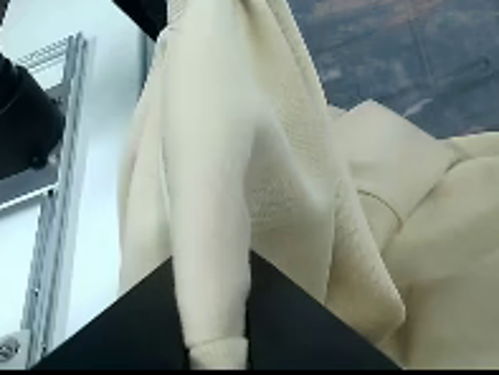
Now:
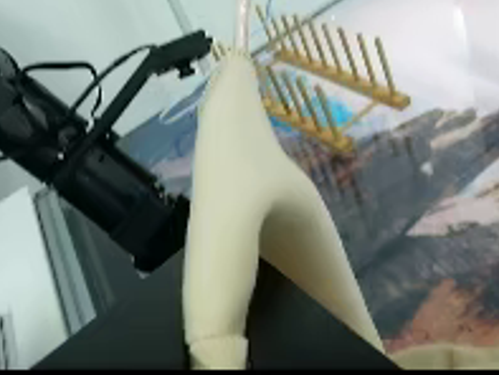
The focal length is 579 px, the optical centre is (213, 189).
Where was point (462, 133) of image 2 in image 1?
out of view
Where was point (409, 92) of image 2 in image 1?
out of view
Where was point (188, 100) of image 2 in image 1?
out of view
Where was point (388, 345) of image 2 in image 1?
[461, 133]
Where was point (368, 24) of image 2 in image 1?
out of view
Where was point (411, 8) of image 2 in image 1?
out of view
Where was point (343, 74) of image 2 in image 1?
out of view
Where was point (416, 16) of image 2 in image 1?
out of view
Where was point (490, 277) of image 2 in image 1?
out of view
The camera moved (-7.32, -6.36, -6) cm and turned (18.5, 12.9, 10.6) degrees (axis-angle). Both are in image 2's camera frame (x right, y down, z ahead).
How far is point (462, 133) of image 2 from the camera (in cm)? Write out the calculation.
Match in image 1: out of view, so can't triangulate
Estimated depth ≈ 74.1 cm
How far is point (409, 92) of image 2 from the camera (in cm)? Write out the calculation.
Match in image 1: out of view, so can't triangulate
Estimated depth ≈ 86.4 cm
